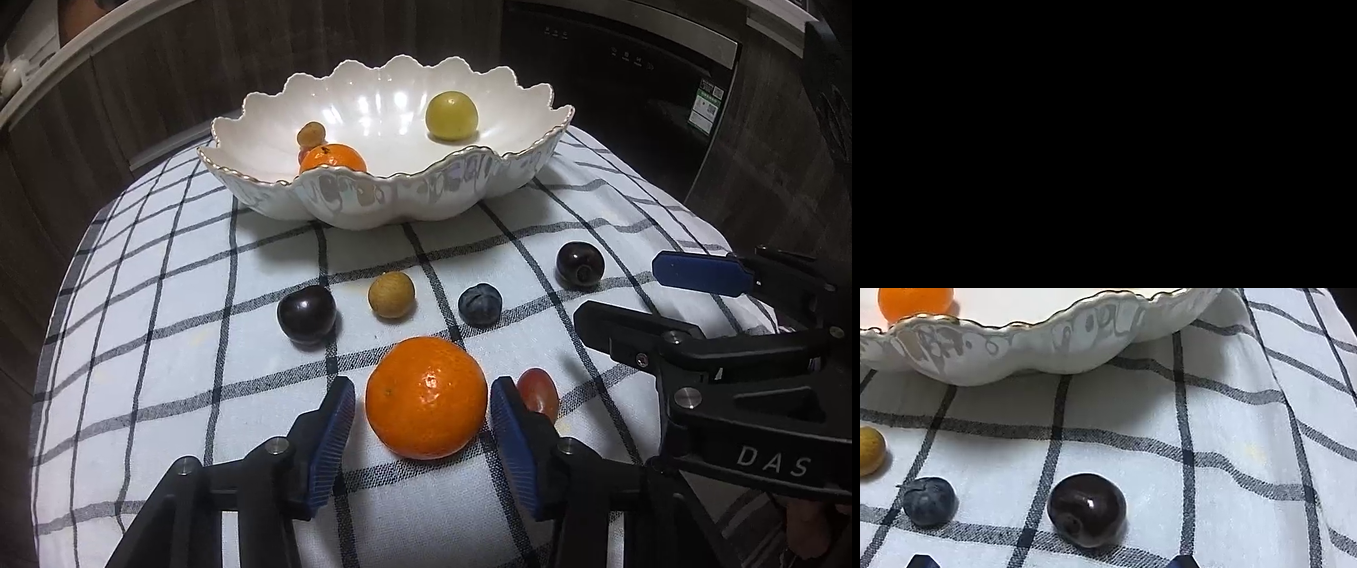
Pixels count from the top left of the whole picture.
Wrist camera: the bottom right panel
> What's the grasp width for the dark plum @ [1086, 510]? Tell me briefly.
The estimated width of the dark plum @ [1086, 510] is 2.9 cm.
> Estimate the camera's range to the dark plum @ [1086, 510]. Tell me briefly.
Measured from the camera, the dark plum @ [1086, 510] is 14.6 cm away.
